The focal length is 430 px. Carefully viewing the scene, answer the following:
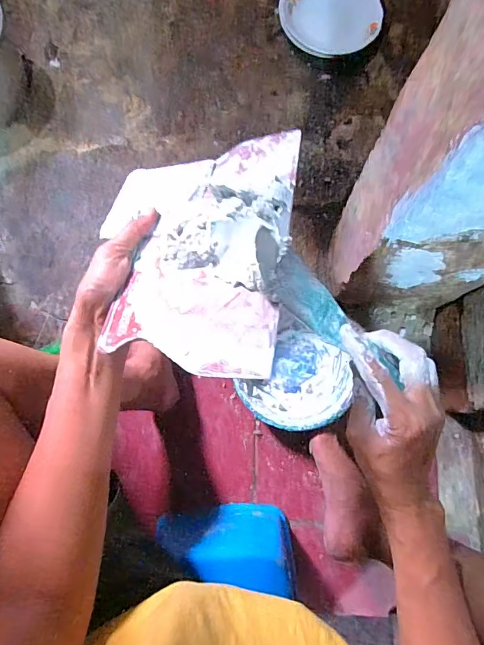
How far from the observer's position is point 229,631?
1.020 feet

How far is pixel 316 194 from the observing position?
85.8 cm

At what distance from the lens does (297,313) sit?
0.301 m

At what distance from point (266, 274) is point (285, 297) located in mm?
22

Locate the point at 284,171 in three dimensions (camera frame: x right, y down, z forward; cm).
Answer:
(3.3, -11.7, 33.6)

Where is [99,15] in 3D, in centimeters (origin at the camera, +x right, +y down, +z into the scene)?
(-31.0, -66.9, 94.2)

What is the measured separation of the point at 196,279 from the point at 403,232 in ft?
0.803

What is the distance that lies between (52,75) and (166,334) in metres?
0.861

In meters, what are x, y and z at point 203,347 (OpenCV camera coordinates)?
(-0.026, 0.017, 0.292)

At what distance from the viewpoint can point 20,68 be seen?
2.957 ft

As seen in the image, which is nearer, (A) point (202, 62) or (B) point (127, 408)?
(B) point (127, 408)

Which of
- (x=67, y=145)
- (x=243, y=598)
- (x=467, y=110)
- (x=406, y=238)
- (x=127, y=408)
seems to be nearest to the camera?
(x=467, y=110)

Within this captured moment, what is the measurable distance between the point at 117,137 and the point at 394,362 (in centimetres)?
75.1

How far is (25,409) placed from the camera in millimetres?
396

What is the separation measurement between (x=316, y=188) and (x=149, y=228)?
57.4 centimetres

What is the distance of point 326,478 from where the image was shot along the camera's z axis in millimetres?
649

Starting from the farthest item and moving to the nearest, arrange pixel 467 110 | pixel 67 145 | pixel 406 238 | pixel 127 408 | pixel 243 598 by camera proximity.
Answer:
pixel 67 145 → pixel 127 408 → pixel 406 238 → pixel 243 598 → pixel 467 110

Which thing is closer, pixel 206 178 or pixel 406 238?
pixel 206 178

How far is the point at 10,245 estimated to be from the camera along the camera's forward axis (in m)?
0.779

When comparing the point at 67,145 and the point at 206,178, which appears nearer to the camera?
the point at 206,178

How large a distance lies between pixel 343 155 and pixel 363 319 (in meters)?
0.345

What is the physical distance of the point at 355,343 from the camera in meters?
0.325

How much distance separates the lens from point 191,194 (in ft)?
1.219
